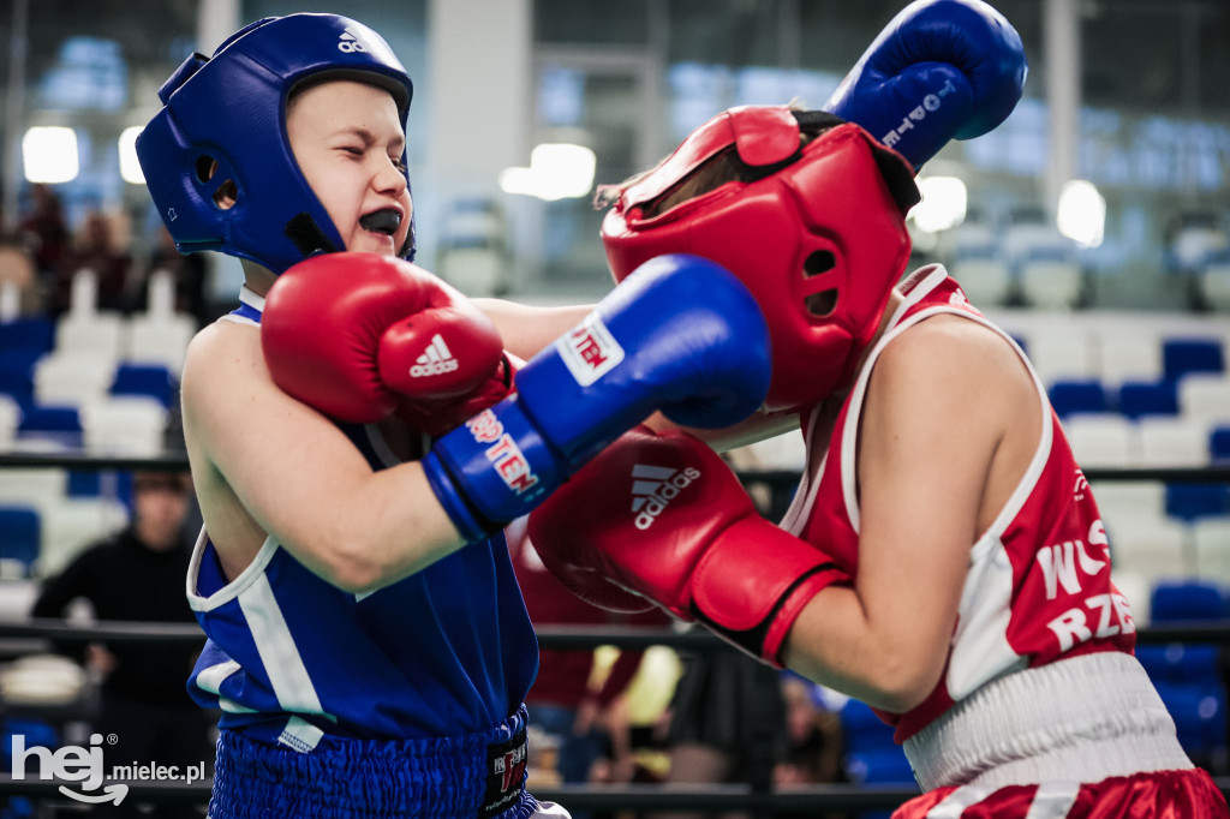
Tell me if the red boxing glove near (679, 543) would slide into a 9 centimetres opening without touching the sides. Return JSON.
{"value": false}
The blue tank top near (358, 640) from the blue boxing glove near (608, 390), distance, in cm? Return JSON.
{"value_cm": 27.6}
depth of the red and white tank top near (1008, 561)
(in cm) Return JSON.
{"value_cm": 132.7}
